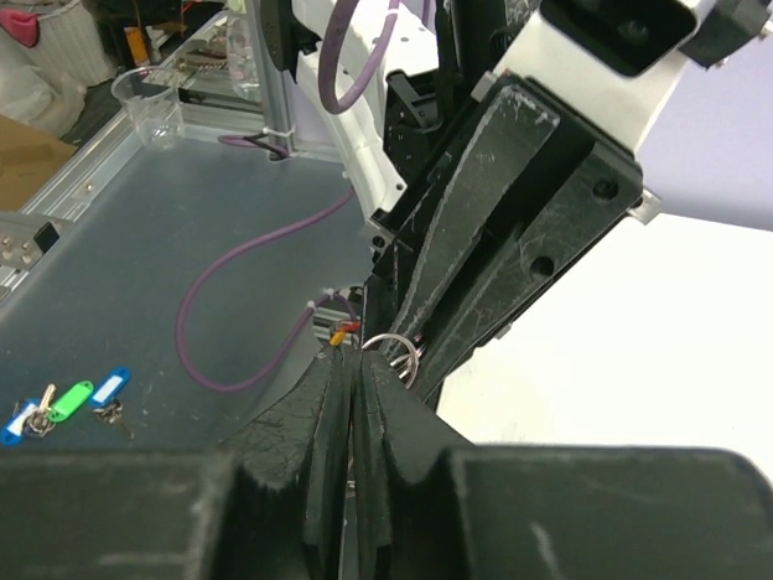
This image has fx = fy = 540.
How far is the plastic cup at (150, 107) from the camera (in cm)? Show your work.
True span ≈ 7.8 cm
Edge pixels: (125, 108), (180, 107)
Span in the image = √((180 - 125)² + (108 - 107)²) = 55 px
Distance from the camera = focal length × true span / span in the image = 540 × 7.8 / 55 = 76.6 cm
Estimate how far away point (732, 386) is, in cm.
52.3
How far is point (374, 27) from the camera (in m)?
0.37
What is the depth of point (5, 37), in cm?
211.8
